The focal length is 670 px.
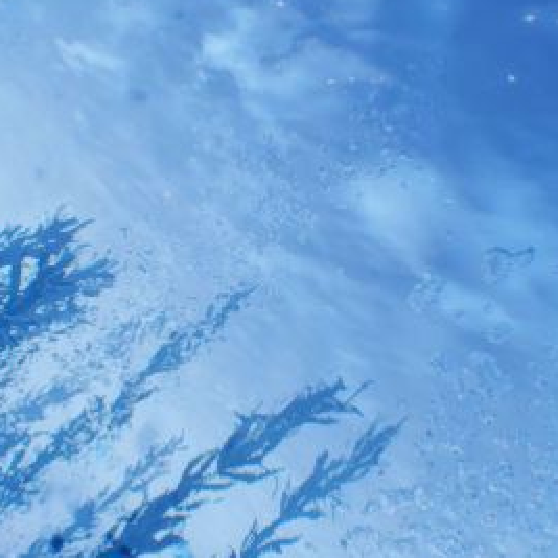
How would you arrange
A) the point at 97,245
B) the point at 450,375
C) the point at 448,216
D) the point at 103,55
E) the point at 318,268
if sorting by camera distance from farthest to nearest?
the point at 97,245
the point at 103,55
the point at 318,268
the point at 450,375
the point at 448,216

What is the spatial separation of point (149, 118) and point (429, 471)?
45.2 feet

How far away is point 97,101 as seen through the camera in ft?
75.1

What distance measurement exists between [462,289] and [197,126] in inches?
350

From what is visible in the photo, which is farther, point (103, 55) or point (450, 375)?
point (103, 55)

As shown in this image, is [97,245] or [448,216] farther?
[97,245]

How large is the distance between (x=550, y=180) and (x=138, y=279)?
22.2 m

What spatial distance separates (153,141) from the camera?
21.4m

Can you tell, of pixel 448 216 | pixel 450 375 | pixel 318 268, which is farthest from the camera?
pixel 318 268

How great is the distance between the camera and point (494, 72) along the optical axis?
35.7 feet

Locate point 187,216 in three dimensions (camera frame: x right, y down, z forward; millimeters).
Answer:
(-3159, -2152, 22754)

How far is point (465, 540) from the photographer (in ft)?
69.0

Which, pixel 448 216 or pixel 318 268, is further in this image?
pixel 318 268

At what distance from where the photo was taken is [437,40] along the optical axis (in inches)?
446

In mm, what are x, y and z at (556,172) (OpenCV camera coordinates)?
(4554, -1756, 11095)

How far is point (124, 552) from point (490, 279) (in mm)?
8762

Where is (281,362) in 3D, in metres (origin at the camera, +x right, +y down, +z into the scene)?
(0.05, 2.97, 23.86)

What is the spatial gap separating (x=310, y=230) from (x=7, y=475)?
981 cm

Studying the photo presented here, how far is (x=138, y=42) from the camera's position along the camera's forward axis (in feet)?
61.1

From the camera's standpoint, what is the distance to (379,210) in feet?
49.2

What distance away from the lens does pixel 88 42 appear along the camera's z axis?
2088cm

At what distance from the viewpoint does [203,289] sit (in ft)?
83.3

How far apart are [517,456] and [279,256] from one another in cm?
828
